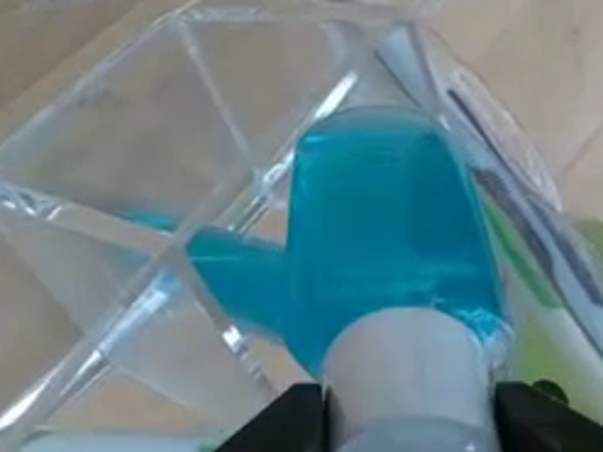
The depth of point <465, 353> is ten centimetres.
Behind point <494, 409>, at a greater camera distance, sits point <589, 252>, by five centimetres.
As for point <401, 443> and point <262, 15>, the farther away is point <262, 15>.
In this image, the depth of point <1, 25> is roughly eighteen centimetres.
